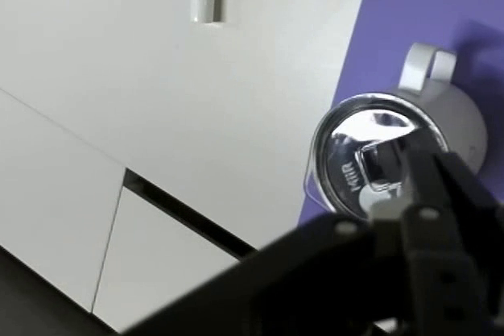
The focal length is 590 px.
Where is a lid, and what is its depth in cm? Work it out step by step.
Location: (375, 126)
Edge pixels: (329, 205), (408, 101)
Apparent size = sqrt((408 - 329)**2 + (205 - 101)**2) = 131 px
True size ~ 8.0 cm
Distance from the camera = focal length * true size / apparent size = 590 * 8.0 / 131 = 36.0 cm
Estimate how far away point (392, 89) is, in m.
0.340
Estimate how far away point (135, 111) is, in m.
0.549
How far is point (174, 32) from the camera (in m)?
0.514
